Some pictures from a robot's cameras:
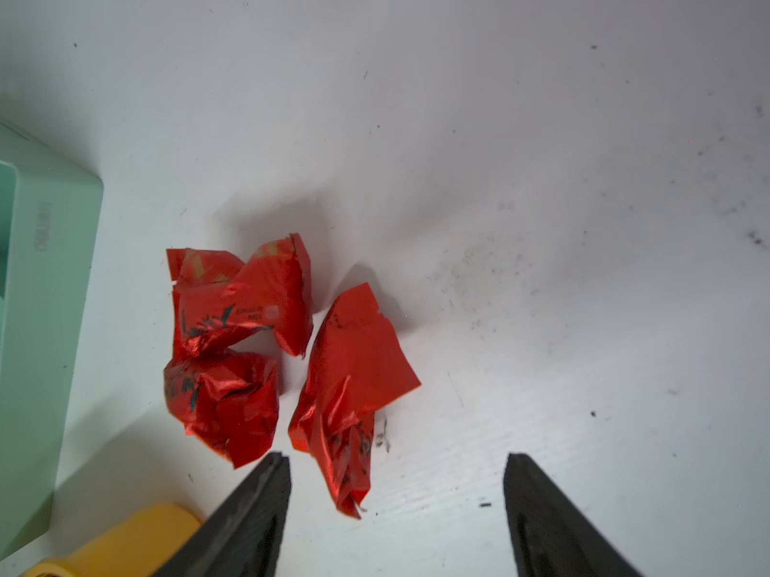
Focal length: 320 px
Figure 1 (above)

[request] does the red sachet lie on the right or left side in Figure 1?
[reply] Left.
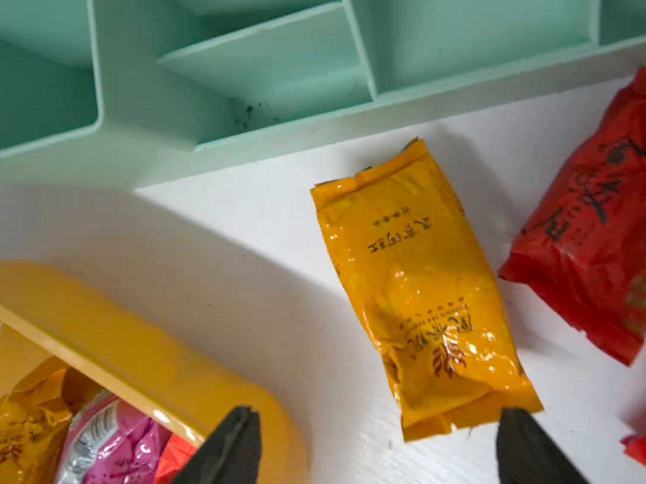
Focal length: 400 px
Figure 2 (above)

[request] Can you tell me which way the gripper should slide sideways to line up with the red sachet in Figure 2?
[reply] Right.
